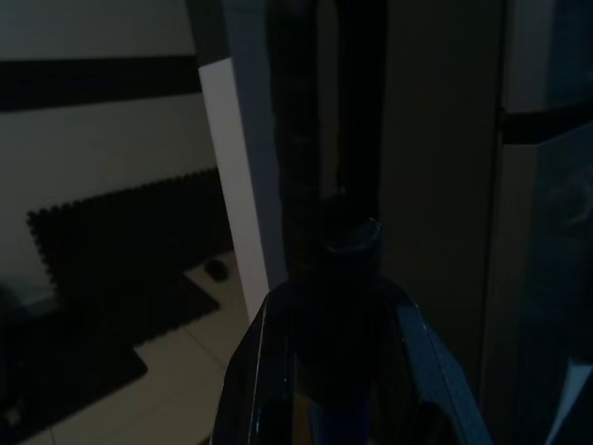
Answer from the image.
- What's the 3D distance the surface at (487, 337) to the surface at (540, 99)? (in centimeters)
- 36.3 centimeters.
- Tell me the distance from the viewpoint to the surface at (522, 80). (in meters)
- 0.435 meters.
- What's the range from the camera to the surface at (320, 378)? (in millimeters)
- 89 millimeters.
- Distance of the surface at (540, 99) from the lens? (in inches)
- 17.0 inches.
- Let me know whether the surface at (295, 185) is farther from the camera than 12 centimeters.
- No.
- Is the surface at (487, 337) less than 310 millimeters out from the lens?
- No.
